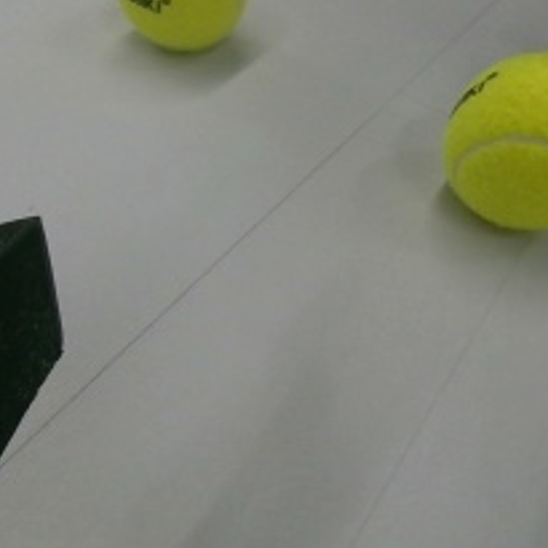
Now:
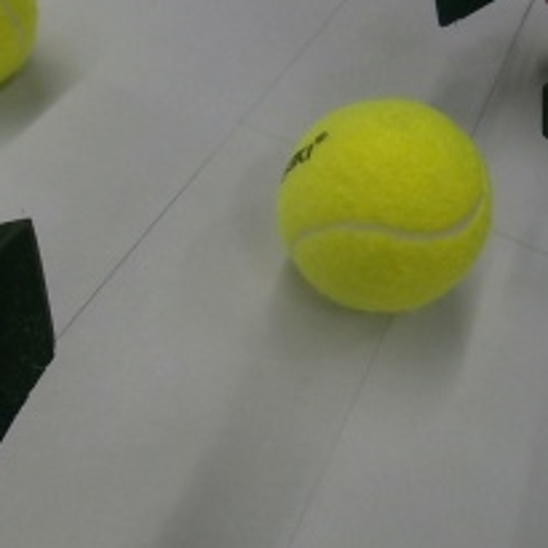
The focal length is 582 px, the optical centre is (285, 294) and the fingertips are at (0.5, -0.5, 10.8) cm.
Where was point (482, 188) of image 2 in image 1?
out of view
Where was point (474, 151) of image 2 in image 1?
out of view
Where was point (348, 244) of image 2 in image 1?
[511, 154]
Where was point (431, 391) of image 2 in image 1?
out of view
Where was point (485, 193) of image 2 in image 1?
out of view
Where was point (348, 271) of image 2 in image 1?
[508, 178]
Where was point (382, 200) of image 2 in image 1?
[543, 118]
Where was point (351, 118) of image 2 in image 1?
[518, 61]
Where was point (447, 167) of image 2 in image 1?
out of view
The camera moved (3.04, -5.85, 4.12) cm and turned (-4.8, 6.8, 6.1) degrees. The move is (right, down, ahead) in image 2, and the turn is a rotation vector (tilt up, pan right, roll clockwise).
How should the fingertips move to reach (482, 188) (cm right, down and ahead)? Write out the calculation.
Same point in image 1: out of view, so can't triangulate
Estimated depth ≈ 16.9 cm
Right of the camera = (x - centre x) · depth / focal length = (482 - 285) · 16.9 / 582 = 5.7 cm
Down from the camera = (y - centre y) · depth / focal length = (188 - 294) · 16.9 / 582 = -3.1 cm
Offset = (right, down, depth) - fingertips = (5.7, -3.1, 16.9) - (0.5, -0.5, 10.8) = (5.2, -2.6, 6.1) cm
Between the fingers? no
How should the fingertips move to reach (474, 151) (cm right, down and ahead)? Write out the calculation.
Same point in image 1: out of view, so can't triangulate
Estimated depth ≈ 17.1 cm
Right of the camera = (x - centre x) · depth / focal length = (474 - 285) · 17.1 / 582 = 5.6 cm
Down from the camera = (y - centre y) · depth / focal length = (151 - 294) · 17.1 / 582 = -4.2 cm
Offset = (right, down, depth) - fingertips = (5.6, -4.2, 17.1) - (0.5, -0.5, 10.8) = (5.1, -3.7, 6.3) cm
Between the fingers? no
